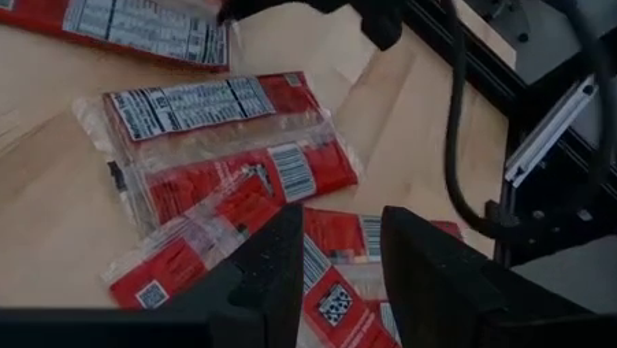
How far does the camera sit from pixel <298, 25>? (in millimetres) Roughly 414 mm from the viewpoint.
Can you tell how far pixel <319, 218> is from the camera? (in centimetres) 30.6 cm, roughly.
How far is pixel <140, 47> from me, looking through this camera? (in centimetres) Around 29.3 cm.
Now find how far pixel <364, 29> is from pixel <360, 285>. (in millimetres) Approximately 171 mm.
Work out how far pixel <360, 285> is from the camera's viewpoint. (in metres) 0.299 m, roughly.
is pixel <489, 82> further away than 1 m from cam nope
